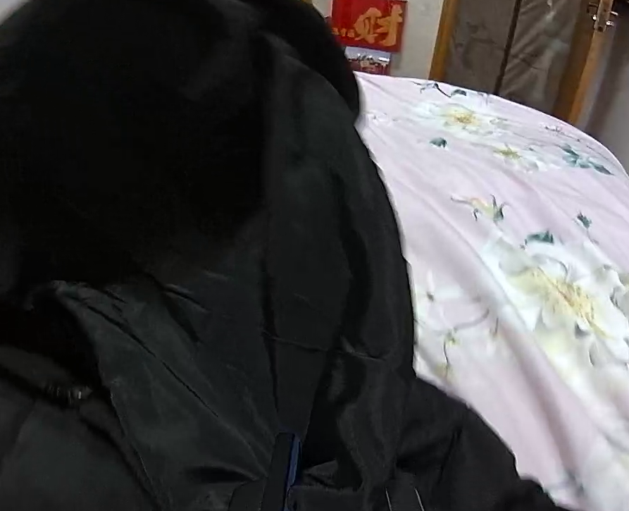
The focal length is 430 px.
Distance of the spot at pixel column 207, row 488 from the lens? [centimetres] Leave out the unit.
14.2

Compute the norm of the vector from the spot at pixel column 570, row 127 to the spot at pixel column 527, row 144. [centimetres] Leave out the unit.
25.6

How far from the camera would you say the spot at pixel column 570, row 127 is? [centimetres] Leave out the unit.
84.5

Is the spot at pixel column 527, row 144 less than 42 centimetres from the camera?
No

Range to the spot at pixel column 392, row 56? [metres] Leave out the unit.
2.382

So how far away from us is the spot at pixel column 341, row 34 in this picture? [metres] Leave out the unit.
2.275

